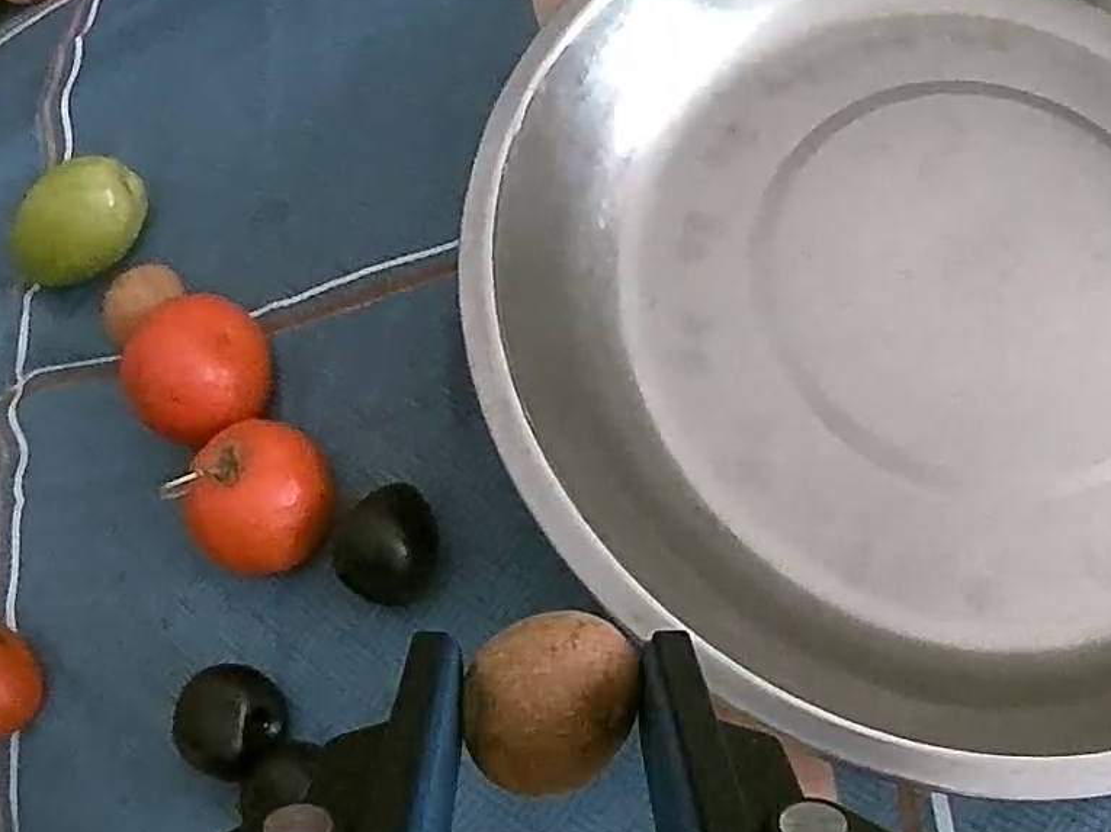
- width of the small dark fruit at (387, 543): 2.4 cm.
- closer one (the steel bowl, the green fruit at (80, 215)): The steel bowl.
